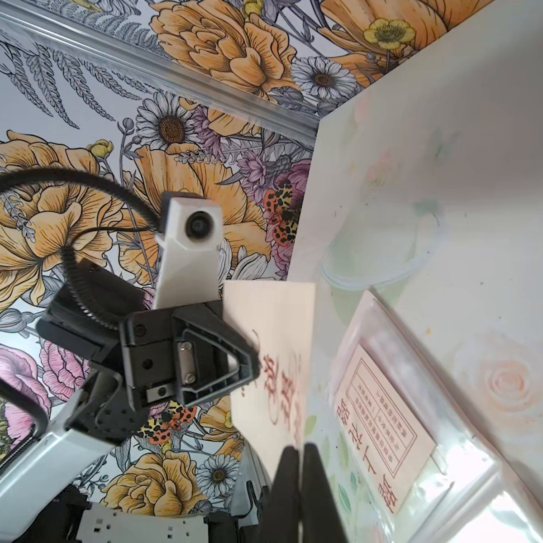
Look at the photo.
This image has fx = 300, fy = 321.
- How far is it, along the gripper's heading, from the fingertips to the red-lettered cream rectangular card at (392,444) (inches)?
- 6.5in
- right shift needed to reach the red-lettered cream rectangular card at (392,444)?
- yes
